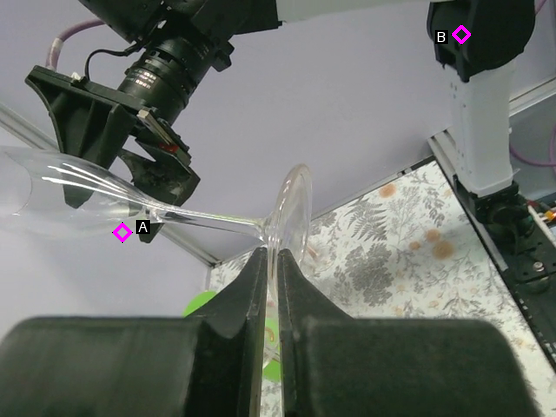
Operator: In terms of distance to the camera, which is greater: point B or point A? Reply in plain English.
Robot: Probably point A.
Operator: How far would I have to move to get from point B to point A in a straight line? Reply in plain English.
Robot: Around 84.2 centimetres, point to point.
